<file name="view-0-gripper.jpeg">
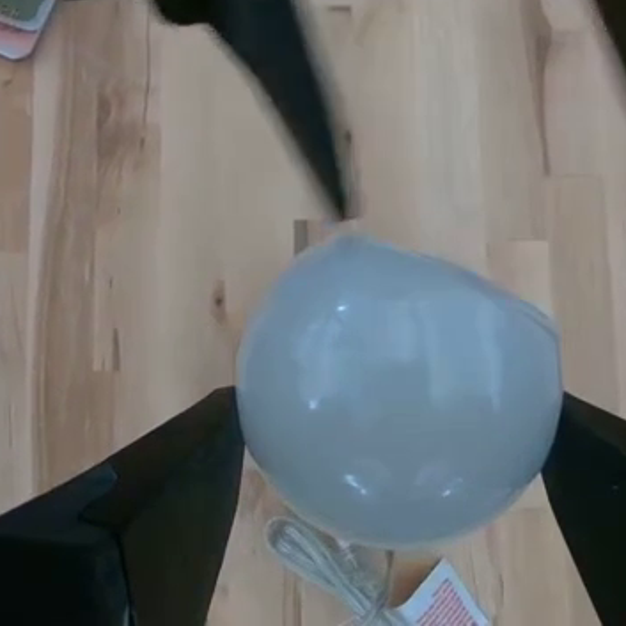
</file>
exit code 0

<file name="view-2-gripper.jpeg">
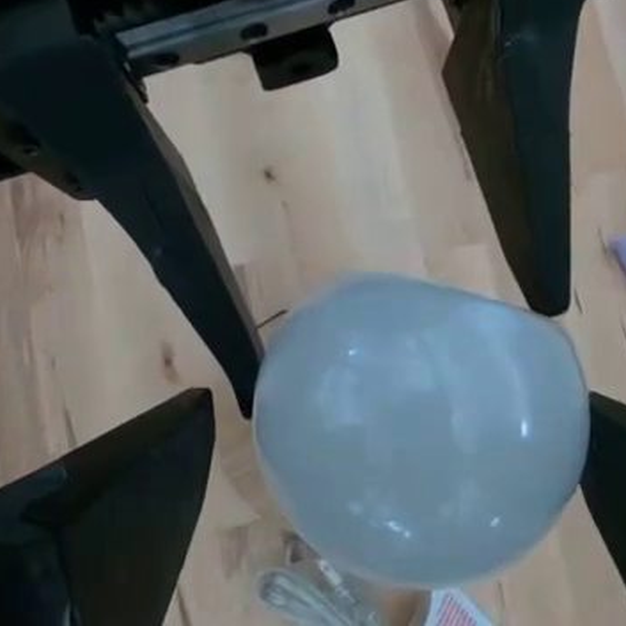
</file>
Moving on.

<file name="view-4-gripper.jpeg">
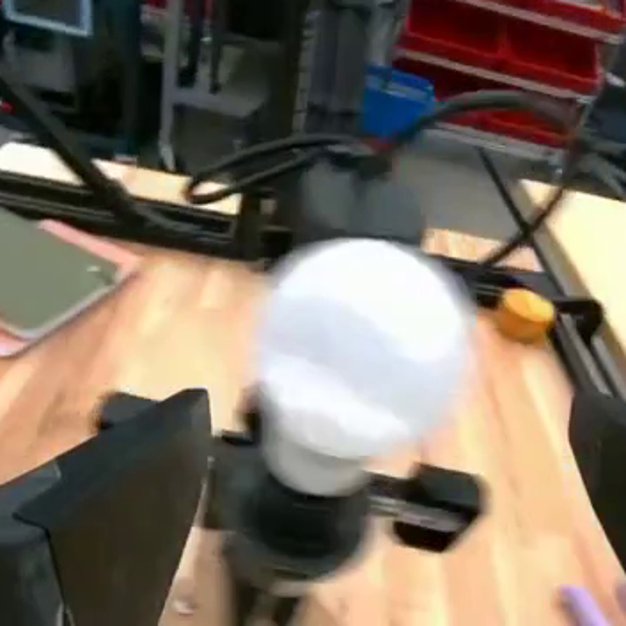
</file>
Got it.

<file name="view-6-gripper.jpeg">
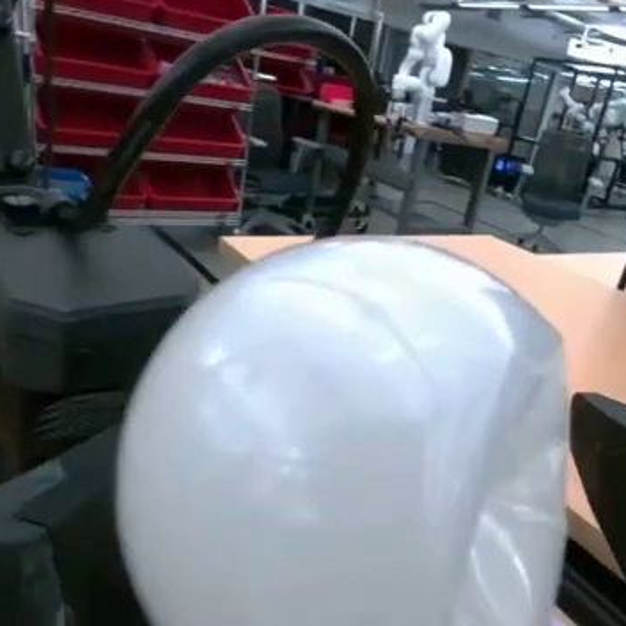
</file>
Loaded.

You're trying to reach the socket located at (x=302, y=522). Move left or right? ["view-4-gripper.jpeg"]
left
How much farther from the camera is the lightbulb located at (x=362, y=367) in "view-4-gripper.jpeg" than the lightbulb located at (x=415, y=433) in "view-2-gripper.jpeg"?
5 cm
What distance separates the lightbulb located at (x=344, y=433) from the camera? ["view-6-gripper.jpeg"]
7 cm
